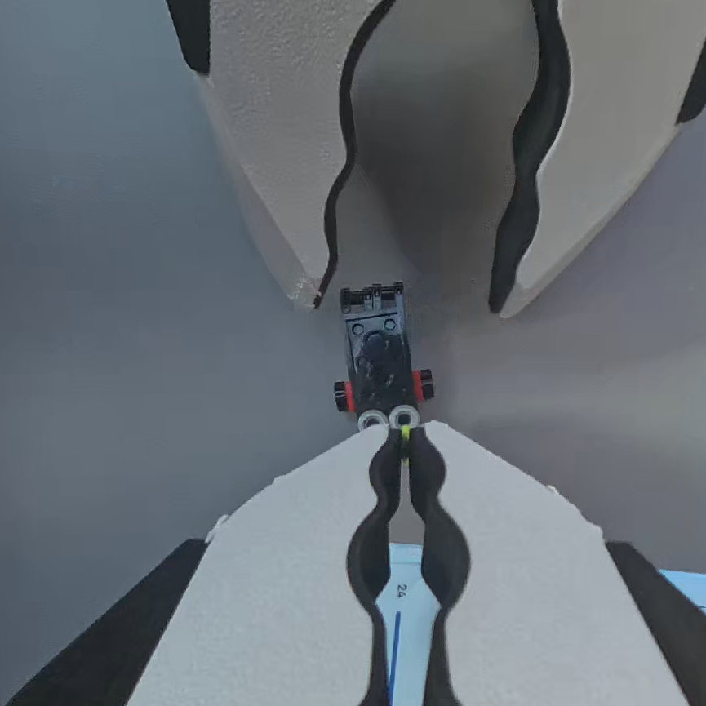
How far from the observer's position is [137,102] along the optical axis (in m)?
0.187

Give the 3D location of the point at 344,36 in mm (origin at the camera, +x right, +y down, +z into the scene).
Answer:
(0, -47, 114)

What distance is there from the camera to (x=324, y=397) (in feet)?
0.594

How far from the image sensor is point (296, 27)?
0.113 meters

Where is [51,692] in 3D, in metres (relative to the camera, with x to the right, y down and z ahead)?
(-0.033, 0.037, 0.069)

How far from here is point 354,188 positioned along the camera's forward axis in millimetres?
185

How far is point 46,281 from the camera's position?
0.604 ft

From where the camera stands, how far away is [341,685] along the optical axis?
0.221 feet

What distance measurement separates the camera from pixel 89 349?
0.599 feet

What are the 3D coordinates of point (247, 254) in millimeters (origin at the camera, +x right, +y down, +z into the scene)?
(-27, -23, 184)

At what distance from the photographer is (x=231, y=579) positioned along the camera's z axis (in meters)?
0.085

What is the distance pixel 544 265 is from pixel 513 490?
5.9cm

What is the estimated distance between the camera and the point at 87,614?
0.581 feet
